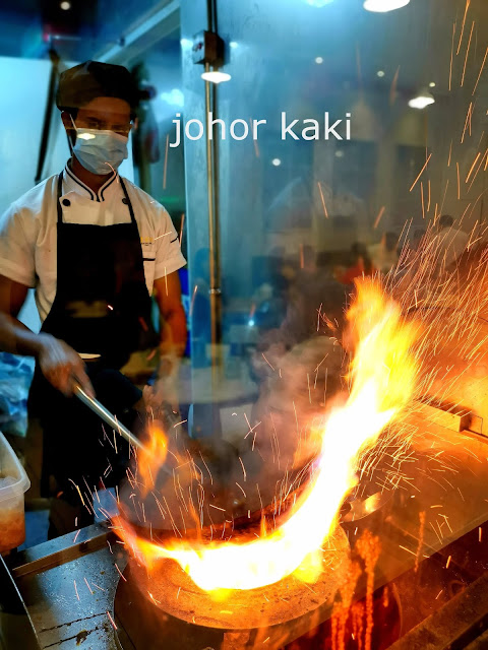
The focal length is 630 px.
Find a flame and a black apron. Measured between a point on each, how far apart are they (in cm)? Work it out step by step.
Flame: pixel (331, 469), depth ≈ 122.1 cm
Black apron: pixel (94, 329), depth ≈ 174.6 cm
Gap in the image plane ≈ 64.0 cm
Depth gap = 174.6 − 122.1 = 52.5 cm
Total distance = √(gap in the image plane² + depth gap²) = √(64.0² + 52.5²) = 82.8 cm
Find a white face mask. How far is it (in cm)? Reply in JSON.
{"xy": [100, 149], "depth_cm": 162.5}
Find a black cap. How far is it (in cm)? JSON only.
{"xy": [95, 84], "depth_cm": 152.1}
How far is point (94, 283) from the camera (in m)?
1.73
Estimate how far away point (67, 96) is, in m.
1.59
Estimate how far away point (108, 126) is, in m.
1.61
